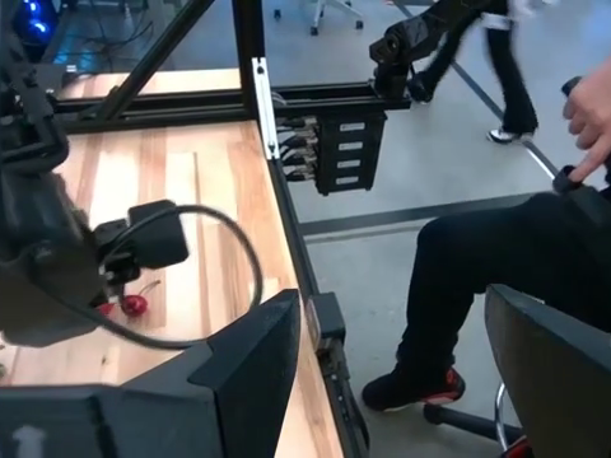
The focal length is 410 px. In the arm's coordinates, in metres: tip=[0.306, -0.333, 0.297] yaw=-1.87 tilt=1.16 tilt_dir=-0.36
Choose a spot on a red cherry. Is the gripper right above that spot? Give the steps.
Red cherry: pixel (135, 303)
Spot straight below the gripper: below the picture
Error right in the picture ~ -0.193 m
Error up in the picture ~ 0.186 m
Picture right, in the arm's axes = (cos(yaw), sin(yaw)) = (cos(-1.87), sin(-1.87)) = (-0.295, -0.956)
Picture up, in the arm's axes = (-sin(yaw), cos(yaw)) = (0.956, -0.295)
Move = error right * picture right + error up * picture up = -0.193 * (-0.295, -0.956) + 0.186 * (0.956, -0.295) = (0.235, 0.130) m
Goal = tip + move = (0.306, -0.333) + (0.235, 0.130) = (0.541, -0.203) m
Distance to move = sqrt(0.235**2 + 0.130**2) = 0.269 m
Lined up (within 0.02 m)? 0.269 >= 0.02, so no
